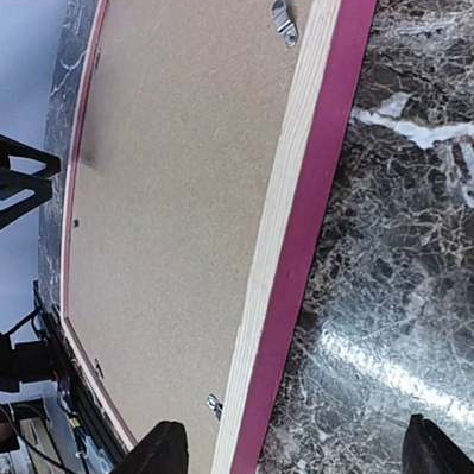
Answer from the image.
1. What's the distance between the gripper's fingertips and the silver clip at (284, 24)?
approx 16 cm
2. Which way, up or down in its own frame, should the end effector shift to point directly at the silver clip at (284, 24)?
up
